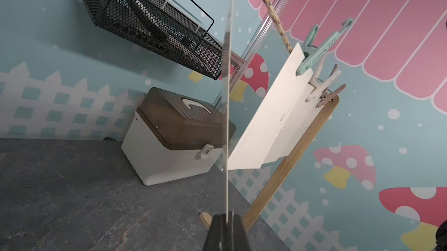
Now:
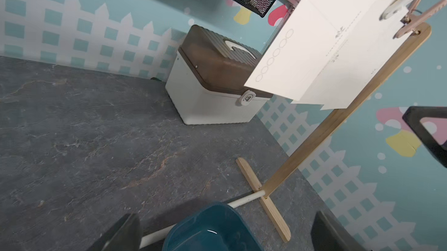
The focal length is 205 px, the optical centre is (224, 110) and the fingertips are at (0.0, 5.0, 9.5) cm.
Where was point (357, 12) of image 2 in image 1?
[291, 103]
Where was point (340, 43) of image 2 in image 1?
[283, 123]
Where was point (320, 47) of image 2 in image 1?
[271, 128]
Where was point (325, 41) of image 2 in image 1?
[274, 125]
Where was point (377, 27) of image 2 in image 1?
[305, 106]
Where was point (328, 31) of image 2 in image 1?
[275, 119]
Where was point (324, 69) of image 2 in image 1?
[275, 141]
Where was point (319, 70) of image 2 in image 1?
[272, 142]
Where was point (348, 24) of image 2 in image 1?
[287, 111]
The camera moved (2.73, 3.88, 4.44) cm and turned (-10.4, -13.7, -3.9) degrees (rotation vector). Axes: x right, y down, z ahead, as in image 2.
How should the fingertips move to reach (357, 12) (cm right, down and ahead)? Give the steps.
Same point in image 1: (291, 103)
Lens distortion: small, but non-square pixels can throw off triangulation
Estimated depth: about 18.8 cm
Right of the camera: about 12.3 cm
Down from the camera: about -8.5 cm
Offset = (right, down, depth) - fingertips = (12.3, -8.5, 18.8) - (0.0, 5.0, 9.5) = (12.3, -13.5, 9.3) cm
Would closing now pinch that exact spot? no
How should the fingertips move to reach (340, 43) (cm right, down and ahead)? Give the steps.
Same point in image 1: (283, 123)
Lens distortion: small, but non-square pixels can throw off triangulation
Estimated depth: about 20.9 cm
Right of the camera: about 11.8 cm
Down from the camera: about -6.4 cm
Offset = (right, down, depth) - fingertips = (11.8, -6.4, 20.9) - (0.0, 5.0, 9.5) = (11.8, -11.4, 11.4) cm
Would closing now pinch that exact spot? no
